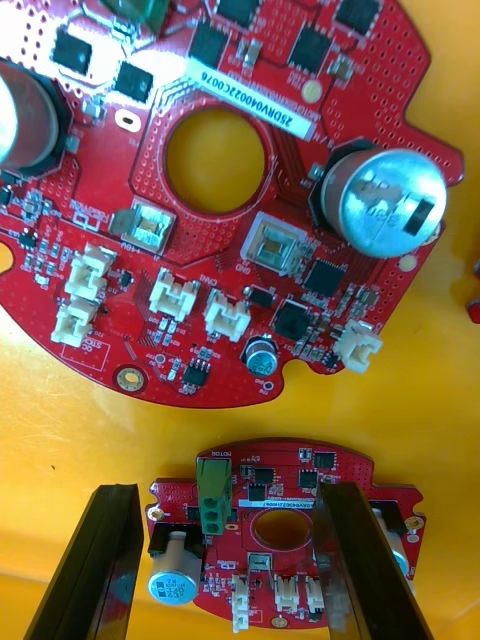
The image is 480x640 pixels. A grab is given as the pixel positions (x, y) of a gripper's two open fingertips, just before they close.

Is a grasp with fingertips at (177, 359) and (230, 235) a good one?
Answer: Yes

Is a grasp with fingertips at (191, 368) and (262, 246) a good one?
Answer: Yes

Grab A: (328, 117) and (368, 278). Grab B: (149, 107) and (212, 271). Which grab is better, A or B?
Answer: A

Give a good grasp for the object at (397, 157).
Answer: [[320, 295], [415, 85]]

